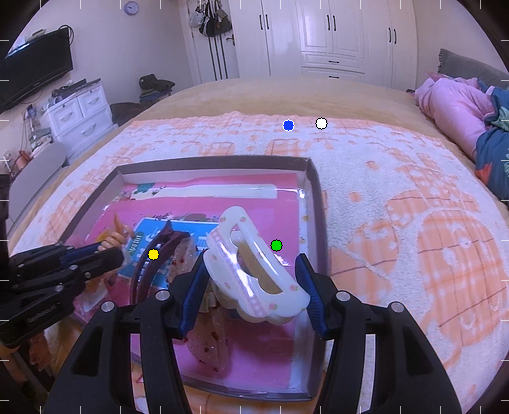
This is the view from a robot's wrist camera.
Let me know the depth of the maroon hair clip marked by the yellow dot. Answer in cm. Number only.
15.6
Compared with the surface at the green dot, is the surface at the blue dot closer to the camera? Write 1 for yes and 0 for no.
0
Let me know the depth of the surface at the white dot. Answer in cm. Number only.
38.0
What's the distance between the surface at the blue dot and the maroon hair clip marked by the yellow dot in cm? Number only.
33.9
